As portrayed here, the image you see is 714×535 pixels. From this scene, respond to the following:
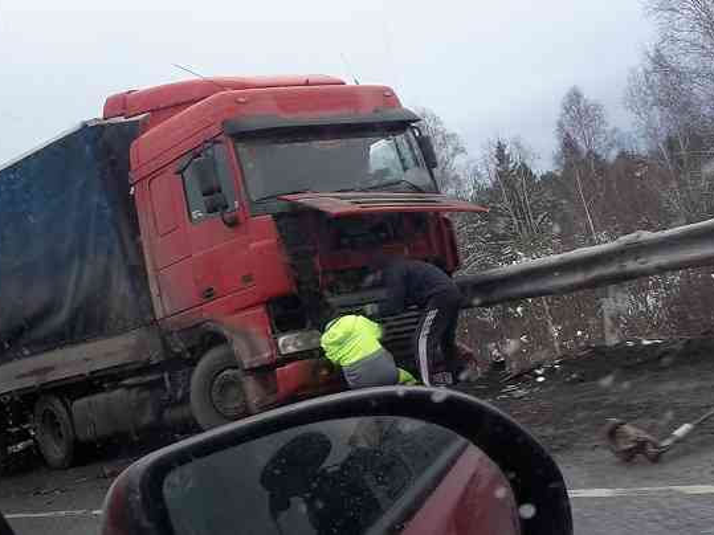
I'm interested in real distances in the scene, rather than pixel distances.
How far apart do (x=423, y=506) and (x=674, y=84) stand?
29.0 metres

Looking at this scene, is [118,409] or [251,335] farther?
[118,409]

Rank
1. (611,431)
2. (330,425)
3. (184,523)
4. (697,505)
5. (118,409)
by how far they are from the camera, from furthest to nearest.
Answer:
(118,409), (611,431), (697,505), (330,425), (184,523)

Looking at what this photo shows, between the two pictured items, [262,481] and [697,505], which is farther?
[697,505]

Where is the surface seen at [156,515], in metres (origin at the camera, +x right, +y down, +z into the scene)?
(-0.37, 0.46, 1.60)

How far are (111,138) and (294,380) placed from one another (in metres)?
3.19

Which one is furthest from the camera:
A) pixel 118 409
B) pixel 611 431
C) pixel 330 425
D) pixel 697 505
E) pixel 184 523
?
pixel 118 409

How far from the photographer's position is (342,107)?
8.30 m

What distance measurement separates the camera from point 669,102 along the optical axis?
31208 millimetres

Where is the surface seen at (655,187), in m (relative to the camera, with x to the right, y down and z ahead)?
(13.04, -3.51, 37.50)

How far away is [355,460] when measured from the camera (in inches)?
79.2

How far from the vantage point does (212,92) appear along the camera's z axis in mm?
8542

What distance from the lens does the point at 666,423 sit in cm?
552

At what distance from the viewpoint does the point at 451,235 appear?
28.8ft

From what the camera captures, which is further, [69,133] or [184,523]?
[69,133]

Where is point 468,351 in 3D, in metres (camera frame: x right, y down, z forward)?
(1.15, 0.87, 8.86)

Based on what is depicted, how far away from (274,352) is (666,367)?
3361mm

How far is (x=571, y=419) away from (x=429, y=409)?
4.48m

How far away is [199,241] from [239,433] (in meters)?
6.19

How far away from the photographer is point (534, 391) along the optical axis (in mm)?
7899

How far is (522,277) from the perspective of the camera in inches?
347

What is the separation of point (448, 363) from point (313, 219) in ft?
6.76

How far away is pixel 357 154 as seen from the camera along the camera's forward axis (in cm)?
814
